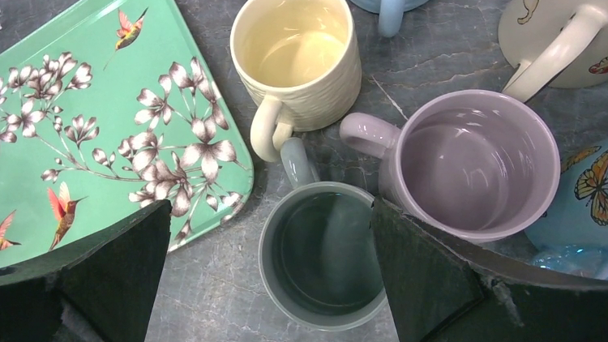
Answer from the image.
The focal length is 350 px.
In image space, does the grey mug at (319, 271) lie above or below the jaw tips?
below
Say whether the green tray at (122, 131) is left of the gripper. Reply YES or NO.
YES
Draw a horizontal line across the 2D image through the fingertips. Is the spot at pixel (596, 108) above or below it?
above
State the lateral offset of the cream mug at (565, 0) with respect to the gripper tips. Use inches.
7.0 in to the right
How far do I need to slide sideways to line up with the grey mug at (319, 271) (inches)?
1.6 in to the right
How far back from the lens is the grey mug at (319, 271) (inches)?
11.6 in
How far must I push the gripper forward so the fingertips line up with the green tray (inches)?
7.0 in
